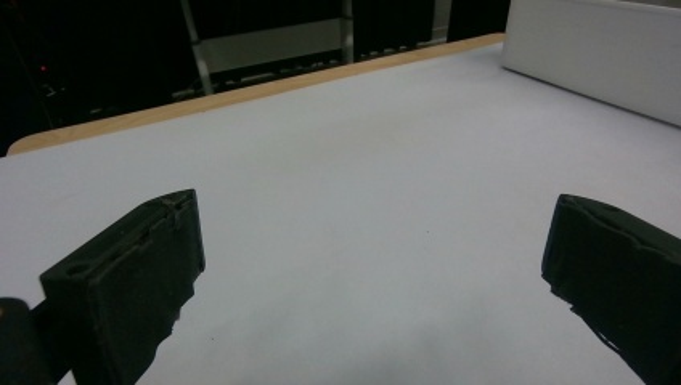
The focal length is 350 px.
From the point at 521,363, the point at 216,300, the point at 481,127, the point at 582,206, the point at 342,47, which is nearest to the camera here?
the point at 582,206

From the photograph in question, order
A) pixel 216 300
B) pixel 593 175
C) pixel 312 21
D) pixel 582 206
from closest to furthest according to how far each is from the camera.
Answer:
pixel 582 206
pixel 216 300
pixel 593 175
pixel 312 21

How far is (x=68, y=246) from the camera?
22.8 cm

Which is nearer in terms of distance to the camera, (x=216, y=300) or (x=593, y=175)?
(x=216, y=300)

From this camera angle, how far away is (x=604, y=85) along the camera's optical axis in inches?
14.15

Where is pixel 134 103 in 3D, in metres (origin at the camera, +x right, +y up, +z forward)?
(-0.978, 0.425, 1.641)

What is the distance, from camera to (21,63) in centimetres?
104.1

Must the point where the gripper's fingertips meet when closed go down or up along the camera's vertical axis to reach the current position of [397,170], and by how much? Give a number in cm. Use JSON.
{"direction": "up", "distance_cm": 2.6}

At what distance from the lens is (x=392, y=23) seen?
7.829 ft

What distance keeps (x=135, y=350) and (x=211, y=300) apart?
0.135 m

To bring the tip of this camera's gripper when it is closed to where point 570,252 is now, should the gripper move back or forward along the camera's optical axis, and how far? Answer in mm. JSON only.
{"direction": "back", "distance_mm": 33}

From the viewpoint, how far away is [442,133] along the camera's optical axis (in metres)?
0.330

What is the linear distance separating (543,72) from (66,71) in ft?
6.321

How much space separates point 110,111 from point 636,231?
207.5 cm

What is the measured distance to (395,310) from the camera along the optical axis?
184mm

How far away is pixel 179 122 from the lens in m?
0.368

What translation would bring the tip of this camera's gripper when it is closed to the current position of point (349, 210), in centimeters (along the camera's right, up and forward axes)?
(-0.3, -0.5, 13.4)

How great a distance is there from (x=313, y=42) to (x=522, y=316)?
1.825 m

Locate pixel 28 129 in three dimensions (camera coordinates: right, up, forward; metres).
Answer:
(-0.998, 0.205, 1.105)

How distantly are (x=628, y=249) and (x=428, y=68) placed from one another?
1.479ft

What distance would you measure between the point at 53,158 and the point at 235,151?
16.7cm

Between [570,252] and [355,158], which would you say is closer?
[570,252]

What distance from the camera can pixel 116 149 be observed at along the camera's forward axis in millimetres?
326

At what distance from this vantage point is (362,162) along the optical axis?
0.968ft

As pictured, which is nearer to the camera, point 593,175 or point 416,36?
point 593,175

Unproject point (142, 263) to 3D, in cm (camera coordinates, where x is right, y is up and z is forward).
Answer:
(-3.8, -1.3, 6.6)

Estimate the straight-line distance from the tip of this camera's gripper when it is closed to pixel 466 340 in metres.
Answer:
0.100
